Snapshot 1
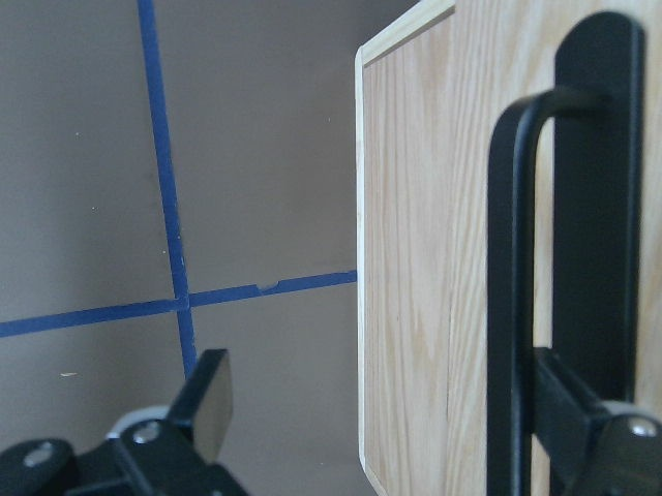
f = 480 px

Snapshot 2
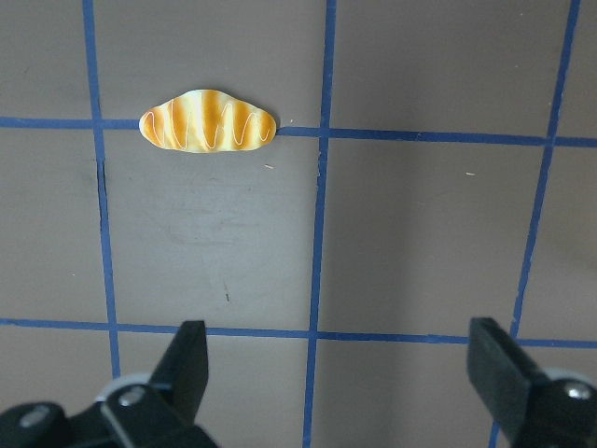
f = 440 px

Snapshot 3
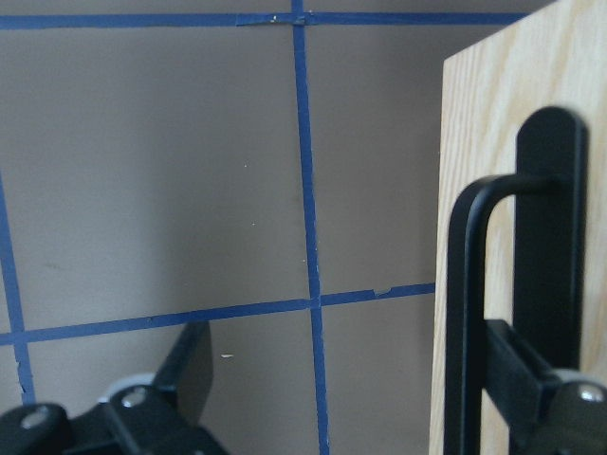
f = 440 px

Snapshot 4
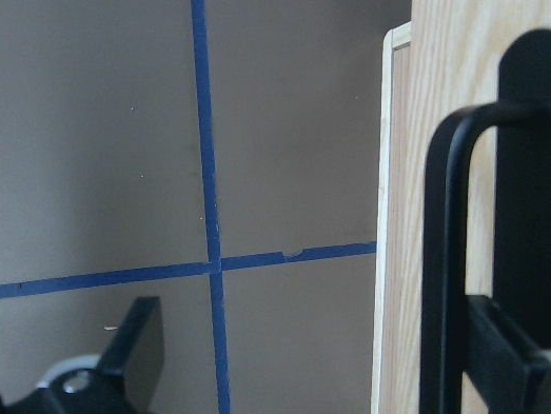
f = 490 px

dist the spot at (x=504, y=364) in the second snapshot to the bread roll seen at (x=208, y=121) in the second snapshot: 14.4 inches
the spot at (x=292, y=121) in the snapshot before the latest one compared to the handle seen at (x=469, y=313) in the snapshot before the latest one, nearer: the handle seen at (x=469, y=313) in the snapshot before the latest one
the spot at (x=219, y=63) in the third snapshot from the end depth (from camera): 17.3 inches
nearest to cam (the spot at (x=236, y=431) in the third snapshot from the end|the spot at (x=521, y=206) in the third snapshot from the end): the spot at (x=521, y=206) in the third snapshot from the end
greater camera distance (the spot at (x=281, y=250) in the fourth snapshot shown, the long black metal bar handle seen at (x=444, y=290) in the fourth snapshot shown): the spot at (x=281, y=250) in the fourth snapshot shown
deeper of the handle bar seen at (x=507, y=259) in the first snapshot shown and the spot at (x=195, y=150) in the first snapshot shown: the spot at (x=195, y=150) in the first snapshot shown
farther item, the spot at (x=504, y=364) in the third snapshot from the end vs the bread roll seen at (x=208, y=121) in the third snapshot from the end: the bread roll seen at (x=208, y=121) in the third snapshot from the end
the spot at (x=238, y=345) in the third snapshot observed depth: 14.8 inches
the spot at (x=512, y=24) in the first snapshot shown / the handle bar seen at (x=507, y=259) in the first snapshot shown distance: 4.2 inches
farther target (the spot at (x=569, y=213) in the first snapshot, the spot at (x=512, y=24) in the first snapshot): the spot at (x=512, y=24) in the first snapshot
